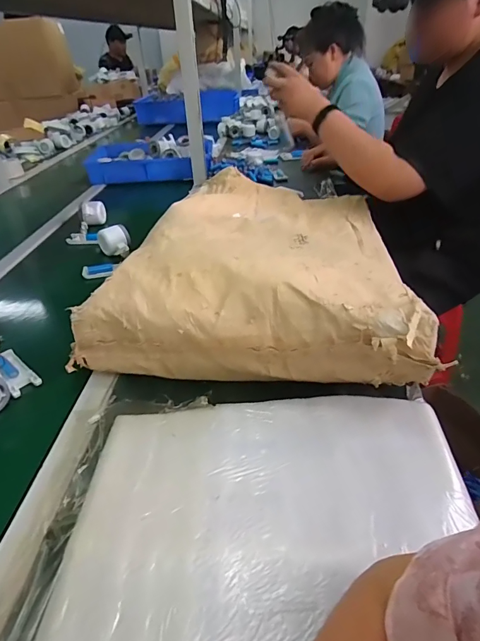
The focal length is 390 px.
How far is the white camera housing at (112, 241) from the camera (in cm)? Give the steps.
Endpoints: (97, 241), (130, 241)
Real size: about 7.2 cm
Apparent size = 130 - 97 = 33 px
Distance = focal length * real size / apparent size = 390 * 7.2 / 33 = 85.1 cm
